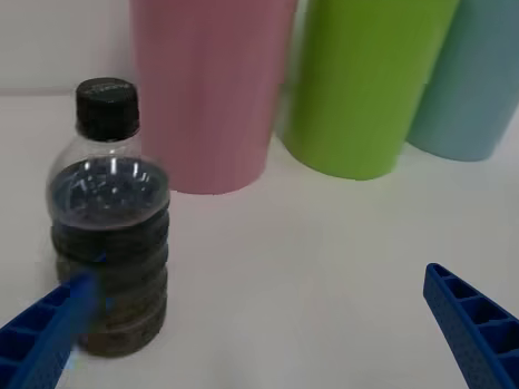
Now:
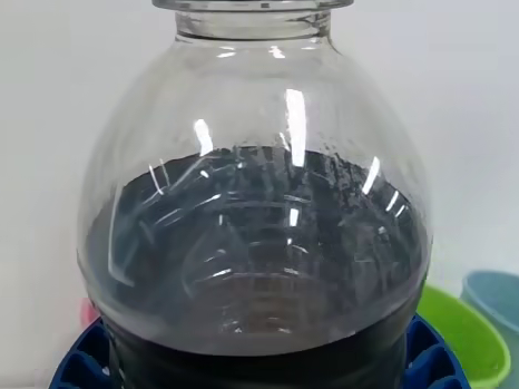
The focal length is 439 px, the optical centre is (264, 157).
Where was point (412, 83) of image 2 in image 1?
out of view
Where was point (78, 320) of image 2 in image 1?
[109, 27]
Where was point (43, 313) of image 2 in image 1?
[79, 22]
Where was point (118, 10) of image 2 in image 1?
out of view
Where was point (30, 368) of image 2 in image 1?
[77, 74]
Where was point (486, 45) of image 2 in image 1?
out of view
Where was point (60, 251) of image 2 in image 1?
out of view
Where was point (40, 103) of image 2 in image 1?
out of view
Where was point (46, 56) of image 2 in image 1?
out of view
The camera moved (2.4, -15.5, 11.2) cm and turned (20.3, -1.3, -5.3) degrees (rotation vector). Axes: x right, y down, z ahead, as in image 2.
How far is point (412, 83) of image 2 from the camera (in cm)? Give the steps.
In image 1: out of view, so can't triangulate
Estimated depth ≈ 47.0 cm
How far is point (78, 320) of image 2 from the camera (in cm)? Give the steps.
In image 1: (109, 27)
Lens distortion: small
With the camera's turn undone = (109, 27) rotated by (-20.3, 1.3, 5.3) degrees = (132, 174)
Disparity in y = 174 - 320 = -146 px
Pixels from centre = 174 - 157 = 17 px
Depth = (focal length * move down - pixels from centre * move ahead) / disparity = (439 * (-15.5) - 17 * 11.2) / (-146) = (-6804.5 - 190.4) / (-146) = -6994.9 / (-146) = 47.9 cm
